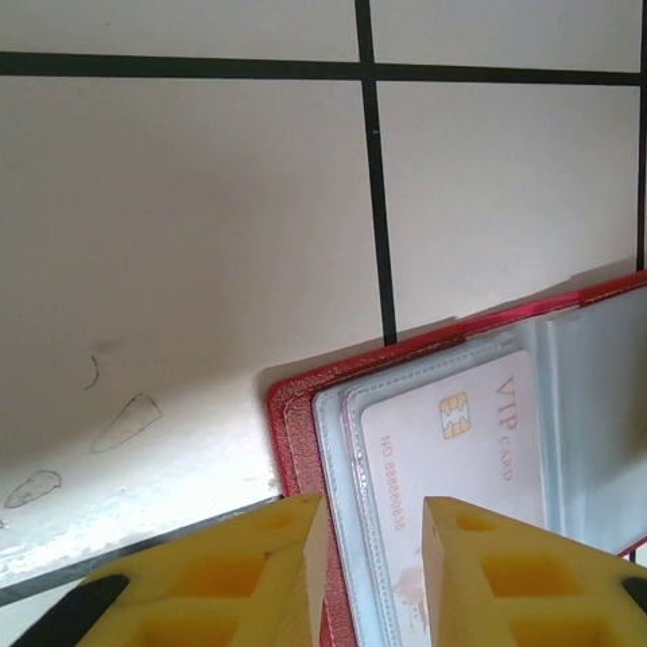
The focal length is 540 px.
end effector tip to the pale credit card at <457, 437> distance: 2.3 inches
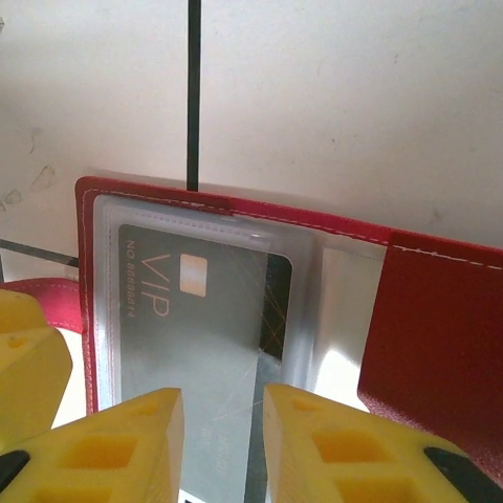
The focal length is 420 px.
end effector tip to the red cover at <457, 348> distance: 2.1 inches
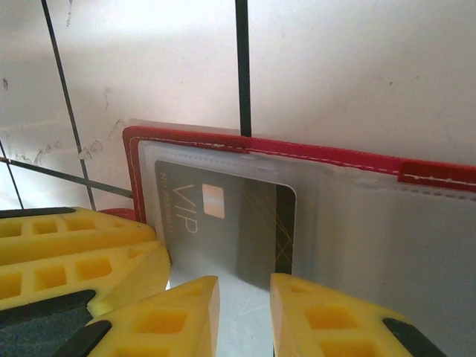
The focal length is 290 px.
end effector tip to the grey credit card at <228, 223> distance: 0.9 inches
